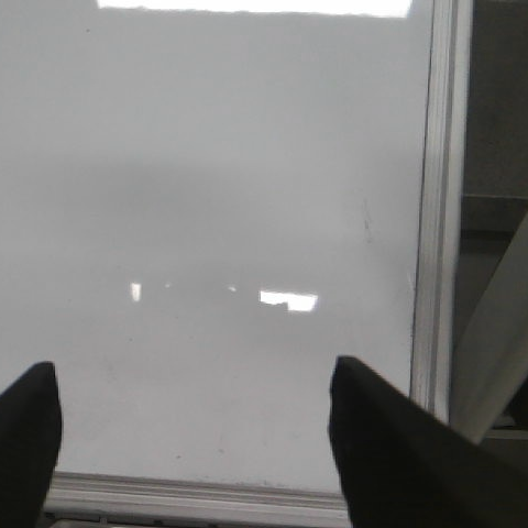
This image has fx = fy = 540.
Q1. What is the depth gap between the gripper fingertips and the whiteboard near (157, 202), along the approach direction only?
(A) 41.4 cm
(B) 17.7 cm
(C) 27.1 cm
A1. B

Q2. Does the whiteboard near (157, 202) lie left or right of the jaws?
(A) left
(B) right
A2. A

